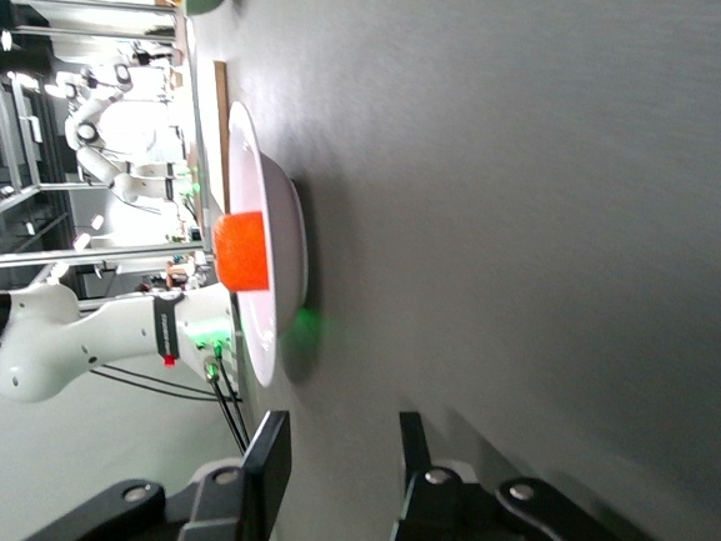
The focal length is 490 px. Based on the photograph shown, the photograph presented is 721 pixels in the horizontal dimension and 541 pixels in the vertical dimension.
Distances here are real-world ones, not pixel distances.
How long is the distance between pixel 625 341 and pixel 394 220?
0.114 m

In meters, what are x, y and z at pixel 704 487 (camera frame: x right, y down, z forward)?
(0.061, 0.039, 0.085)

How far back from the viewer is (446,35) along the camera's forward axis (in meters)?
0.150

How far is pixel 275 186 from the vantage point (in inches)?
12.00

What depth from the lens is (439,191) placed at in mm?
163

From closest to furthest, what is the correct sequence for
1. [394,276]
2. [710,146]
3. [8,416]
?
[710,146], [394,276], [8,416]

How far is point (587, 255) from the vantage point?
106 millimetres

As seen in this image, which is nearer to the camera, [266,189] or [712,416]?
[712,416]

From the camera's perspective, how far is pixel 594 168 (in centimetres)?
10.2

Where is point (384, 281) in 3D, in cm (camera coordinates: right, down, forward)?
(1.1, 0.5, 21.4)

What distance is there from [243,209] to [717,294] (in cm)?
41.0

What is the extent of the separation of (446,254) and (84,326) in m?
0.844

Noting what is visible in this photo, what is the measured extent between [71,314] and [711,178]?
99.4 cm

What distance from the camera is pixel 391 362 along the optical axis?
0.705 feet

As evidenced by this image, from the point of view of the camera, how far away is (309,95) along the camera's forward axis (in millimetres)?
300

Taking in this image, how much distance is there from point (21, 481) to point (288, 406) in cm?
67.4

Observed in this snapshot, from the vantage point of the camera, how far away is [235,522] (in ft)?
0.316

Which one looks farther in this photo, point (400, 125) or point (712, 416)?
point (400, 125)

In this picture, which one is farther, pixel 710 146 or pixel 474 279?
pixel 474 279

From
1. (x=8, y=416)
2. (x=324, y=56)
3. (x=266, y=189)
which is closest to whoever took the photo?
(x=324, y=56)

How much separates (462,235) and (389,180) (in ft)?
0.192

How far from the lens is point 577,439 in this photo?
0.113 m

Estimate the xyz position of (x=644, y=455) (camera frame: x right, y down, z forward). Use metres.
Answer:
(0.057, 0.037, 0.096)
